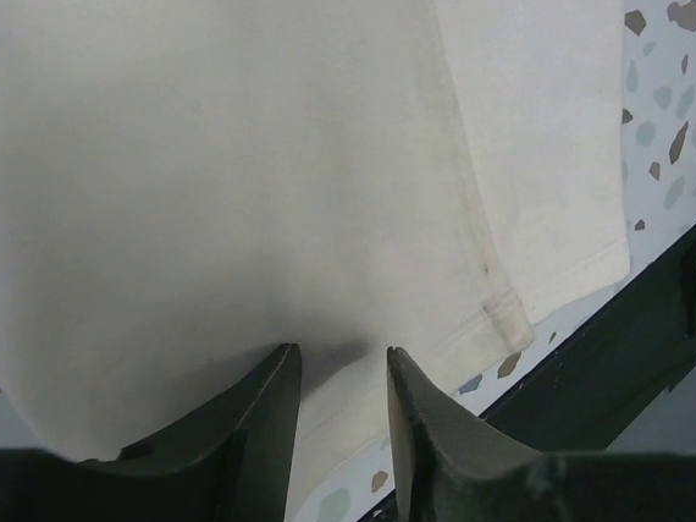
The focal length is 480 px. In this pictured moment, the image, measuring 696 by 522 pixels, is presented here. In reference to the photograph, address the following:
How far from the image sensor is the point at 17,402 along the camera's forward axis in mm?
117

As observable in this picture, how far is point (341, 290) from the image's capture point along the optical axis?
15.6 cm

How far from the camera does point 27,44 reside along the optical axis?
97 millimetres

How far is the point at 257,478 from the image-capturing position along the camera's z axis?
0.10m

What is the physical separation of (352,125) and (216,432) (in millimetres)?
92

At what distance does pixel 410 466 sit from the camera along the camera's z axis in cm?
9.4

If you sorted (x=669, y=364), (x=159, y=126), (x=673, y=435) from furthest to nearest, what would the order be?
(x=673, y=435) → (x=669, y=364) → (x=159, y=126)

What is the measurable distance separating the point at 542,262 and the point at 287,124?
0.13 meters

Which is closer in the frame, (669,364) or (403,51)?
(403,51)

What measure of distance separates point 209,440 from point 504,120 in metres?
0.14

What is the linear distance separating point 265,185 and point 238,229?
1.4 centimetres

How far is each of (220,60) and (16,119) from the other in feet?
0.15

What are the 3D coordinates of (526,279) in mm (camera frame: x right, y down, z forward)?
(78, 8, 205)

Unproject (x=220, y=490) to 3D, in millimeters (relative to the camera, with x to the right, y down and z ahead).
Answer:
(-20, 35, 73)

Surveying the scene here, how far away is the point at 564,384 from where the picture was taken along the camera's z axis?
248 millimetres

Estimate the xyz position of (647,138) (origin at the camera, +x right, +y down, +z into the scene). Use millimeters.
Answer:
(141, -58, 218)

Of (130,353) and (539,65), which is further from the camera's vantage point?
(539,65)

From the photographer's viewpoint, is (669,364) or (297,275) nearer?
(297,275)

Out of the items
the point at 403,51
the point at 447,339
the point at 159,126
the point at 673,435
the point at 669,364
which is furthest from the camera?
the point at 673,435

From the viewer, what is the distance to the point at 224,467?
0.246ft

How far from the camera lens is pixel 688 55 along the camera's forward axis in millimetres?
212

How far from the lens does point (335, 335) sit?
16.1 cm

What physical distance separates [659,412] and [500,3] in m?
0.32
